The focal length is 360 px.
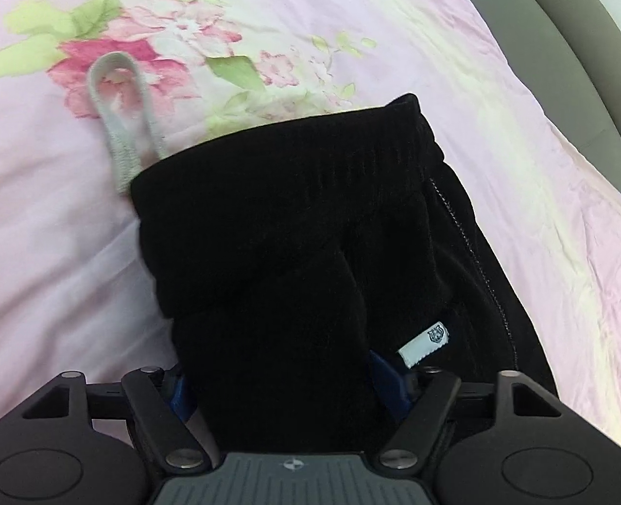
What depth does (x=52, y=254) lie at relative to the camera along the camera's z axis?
0.109 m

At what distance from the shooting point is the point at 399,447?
0.065 metres

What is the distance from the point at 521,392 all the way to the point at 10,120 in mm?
207

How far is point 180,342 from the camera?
0.125 m

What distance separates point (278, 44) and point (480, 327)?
23.1cm

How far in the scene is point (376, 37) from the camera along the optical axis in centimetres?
34.4

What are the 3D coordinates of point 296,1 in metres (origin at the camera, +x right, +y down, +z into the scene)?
(-0.009, -0.231, 0.273)

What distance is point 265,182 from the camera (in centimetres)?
13.9

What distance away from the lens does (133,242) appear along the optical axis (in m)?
0.133

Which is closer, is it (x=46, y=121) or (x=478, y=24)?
(x=46, y=121)

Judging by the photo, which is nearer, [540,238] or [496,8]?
[540,238]

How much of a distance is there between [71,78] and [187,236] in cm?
10.4

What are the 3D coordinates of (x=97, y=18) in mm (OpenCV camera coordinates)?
(-116, -134, 145)

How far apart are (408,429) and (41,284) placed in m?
0.127

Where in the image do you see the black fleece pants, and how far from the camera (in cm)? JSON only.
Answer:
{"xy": [291, 243], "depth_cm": 14.4}

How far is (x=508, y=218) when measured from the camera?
0.394 meters

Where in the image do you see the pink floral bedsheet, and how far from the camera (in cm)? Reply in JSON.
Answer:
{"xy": [8, 234], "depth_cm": 9.8}

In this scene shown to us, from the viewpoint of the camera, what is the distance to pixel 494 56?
686 mm

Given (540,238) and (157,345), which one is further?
(540,238)
